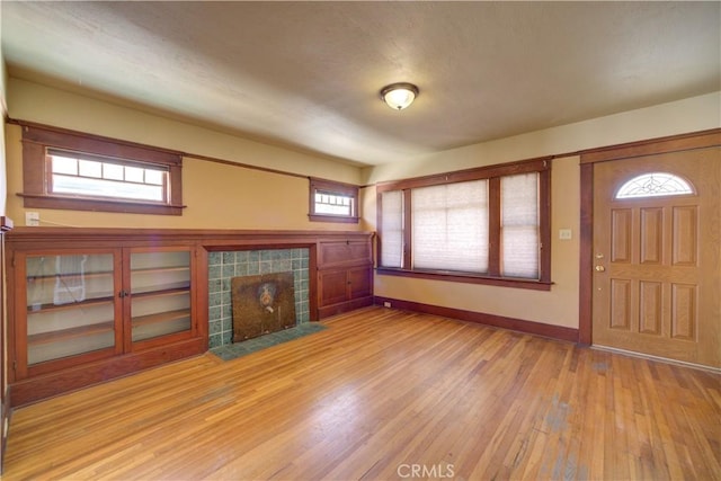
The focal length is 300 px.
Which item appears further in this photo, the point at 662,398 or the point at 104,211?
the point at 104,211

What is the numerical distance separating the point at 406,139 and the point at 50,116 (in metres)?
3.79

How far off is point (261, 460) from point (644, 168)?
176 inches

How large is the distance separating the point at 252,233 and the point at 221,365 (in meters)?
1.58

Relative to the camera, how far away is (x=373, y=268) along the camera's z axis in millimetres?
5719

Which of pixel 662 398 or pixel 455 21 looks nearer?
pixel 455 21

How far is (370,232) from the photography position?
5637 mm

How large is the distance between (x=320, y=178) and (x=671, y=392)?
485 centimetres

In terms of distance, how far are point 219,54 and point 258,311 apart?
297 cm

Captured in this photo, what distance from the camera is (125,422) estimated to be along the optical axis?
2.17m

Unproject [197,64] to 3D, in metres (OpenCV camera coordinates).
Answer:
(-1.30, -1.40, 2.37)

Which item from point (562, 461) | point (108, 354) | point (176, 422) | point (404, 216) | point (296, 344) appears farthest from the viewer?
point (404, 216)

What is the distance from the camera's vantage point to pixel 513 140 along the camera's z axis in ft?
13.4

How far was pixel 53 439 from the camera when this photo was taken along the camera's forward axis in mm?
2000

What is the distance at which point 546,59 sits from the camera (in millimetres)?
2314

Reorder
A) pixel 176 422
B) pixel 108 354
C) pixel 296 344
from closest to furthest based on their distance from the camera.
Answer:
pixel 176 422 < pixel 108 354 < pixel 296 344

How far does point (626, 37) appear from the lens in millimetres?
2062

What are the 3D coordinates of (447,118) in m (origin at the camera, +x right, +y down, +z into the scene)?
(1.03, -1.43, 3.49)

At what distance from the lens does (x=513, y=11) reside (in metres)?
1.82

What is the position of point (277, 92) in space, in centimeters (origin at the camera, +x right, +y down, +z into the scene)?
(-79, -142, 284)

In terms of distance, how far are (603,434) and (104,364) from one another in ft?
13.4

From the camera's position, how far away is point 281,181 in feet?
15.0
